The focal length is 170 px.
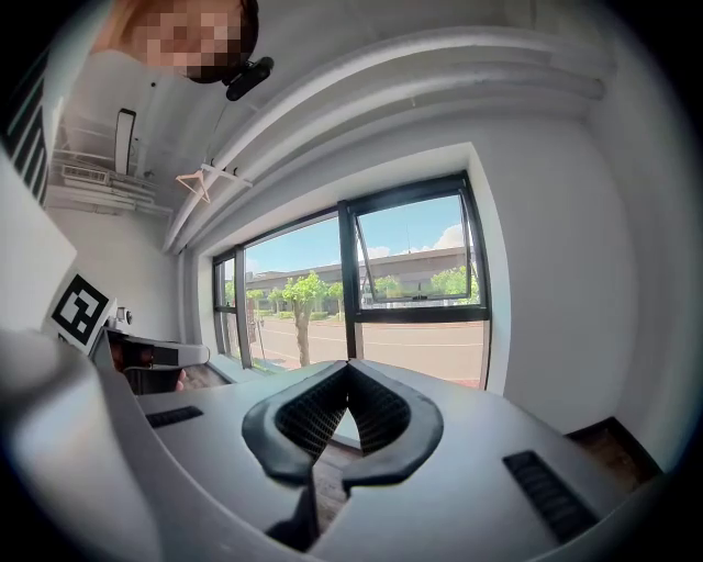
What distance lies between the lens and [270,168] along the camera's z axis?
1.032 metres

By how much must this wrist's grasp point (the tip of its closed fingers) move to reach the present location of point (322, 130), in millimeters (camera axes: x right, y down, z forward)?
(-148, -883, 634)

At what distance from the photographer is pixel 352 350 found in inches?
45.07

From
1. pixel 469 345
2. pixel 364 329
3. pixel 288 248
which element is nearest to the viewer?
pixel 469 345

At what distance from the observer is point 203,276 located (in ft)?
7.124

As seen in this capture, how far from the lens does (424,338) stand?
107.2 cm

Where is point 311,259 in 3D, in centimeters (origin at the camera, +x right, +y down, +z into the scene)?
(-35.2, -17.4, 148.0)

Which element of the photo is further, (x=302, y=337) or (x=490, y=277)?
(x=302, y=337)

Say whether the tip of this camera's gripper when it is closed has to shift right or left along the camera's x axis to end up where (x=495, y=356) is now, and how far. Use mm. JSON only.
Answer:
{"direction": "right", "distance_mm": 785}

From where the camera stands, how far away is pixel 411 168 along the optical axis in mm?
863

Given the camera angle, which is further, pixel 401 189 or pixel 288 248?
pixel 288 248

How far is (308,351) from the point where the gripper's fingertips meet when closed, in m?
1.601

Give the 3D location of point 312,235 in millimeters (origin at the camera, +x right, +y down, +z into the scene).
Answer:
(-346, -398, 1480)

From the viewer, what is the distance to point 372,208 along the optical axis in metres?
1.161

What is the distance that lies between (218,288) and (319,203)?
2293mm

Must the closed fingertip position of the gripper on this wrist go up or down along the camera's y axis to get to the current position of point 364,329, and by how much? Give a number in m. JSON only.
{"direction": "down", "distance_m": 0.346}

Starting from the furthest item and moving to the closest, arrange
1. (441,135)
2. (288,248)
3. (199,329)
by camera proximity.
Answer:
(199,329) → (288,248) → (441,135)

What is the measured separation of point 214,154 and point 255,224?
71.6 centimetres

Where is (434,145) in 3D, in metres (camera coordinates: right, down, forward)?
(0.441, -0.702, 0.682)

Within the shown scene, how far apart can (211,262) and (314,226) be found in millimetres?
2154

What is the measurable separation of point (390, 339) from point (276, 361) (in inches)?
54.99

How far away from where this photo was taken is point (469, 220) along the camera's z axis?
0.856 meters

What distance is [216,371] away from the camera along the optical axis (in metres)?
1.823

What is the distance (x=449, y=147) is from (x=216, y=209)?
194.0 centimetres

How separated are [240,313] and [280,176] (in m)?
1.710

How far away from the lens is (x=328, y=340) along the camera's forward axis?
1.391 metres

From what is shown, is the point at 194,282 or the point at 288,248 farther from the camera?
the point at 194,282
